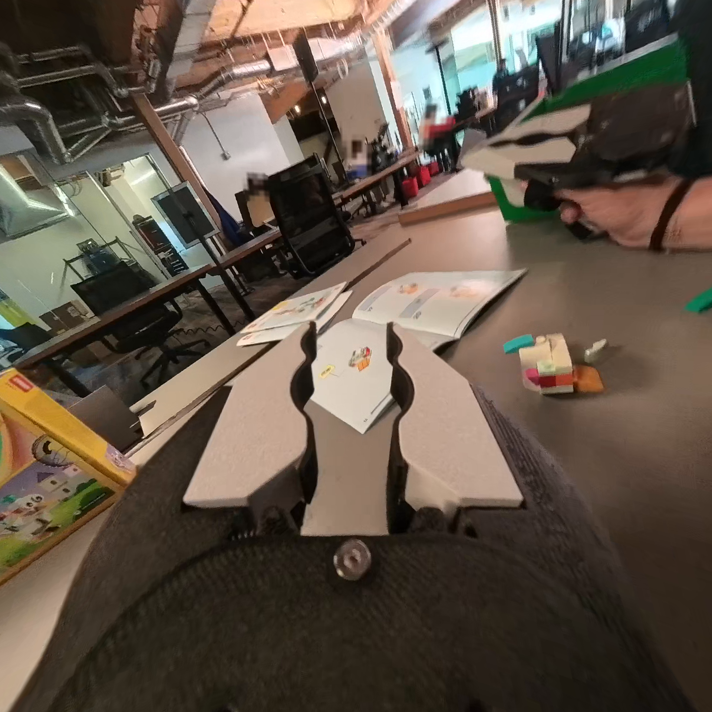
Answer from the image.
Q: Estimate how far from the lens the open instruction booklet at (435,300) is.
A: About 32.9 centimetres.
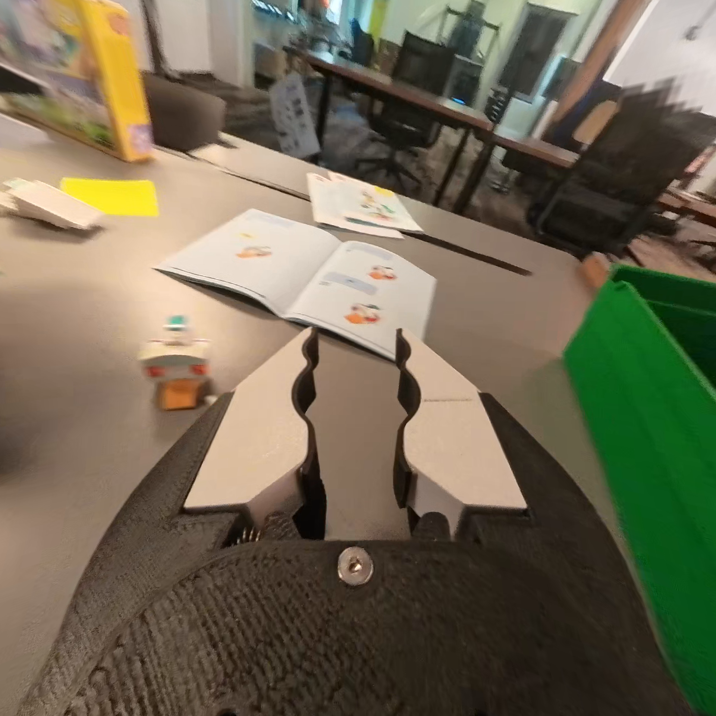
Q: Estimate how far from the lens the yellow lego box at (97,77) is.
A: About 33.1 centimetres.
